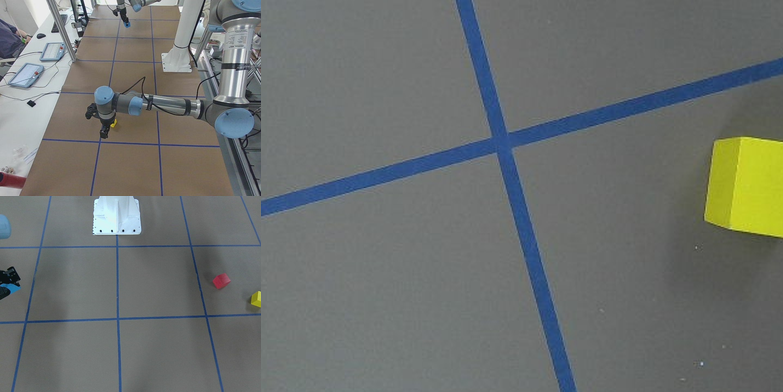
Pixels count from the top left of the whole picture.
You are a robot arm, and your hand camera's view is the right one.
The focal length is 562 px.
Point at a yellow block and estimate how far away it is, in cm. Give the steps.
Location: (769, 189)
Edge pixels: (762, 234), (775, 140)
Size in pixels = sqrt((775 - 762)^2 + (234 - 140)^2) = 95 px
Real size ≈ 5.1 cm
Depth = focal length * real size / size in pixels = 562 * 5.1 / 95 = 30.2 cm
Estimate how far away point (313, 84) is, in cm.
37.0
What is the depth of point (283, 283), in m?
0.371
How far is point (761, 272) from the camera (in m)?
0.349
